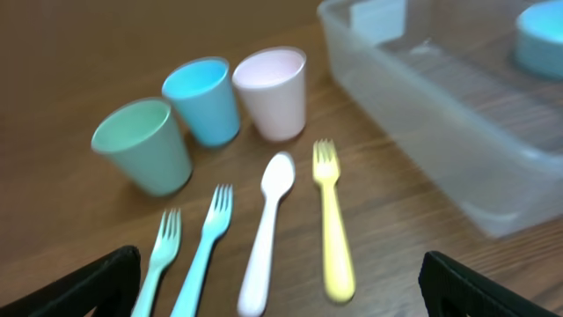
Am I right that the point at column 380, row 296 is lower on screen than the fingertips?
Yes.
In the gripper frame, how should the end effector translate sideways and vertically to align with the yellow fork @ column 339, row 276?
It's 1.7 inches right and 3.9 inches down.
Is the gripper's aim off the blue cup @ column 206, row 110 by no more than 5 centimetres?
no
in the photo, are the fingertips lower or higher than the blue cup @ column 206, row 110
In the photo, the fingertips appear lower than the blue cup @ column 206, row 110.
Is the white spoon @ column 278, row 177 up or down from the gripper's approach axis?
The gripper should go down.
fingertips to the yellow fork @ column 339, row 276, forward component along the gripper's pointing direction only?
3.2 inches ahead.
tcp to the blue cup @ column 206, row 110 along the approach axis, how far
9.2 inches.
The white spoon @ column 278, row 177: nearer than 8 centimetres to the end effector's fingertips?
no
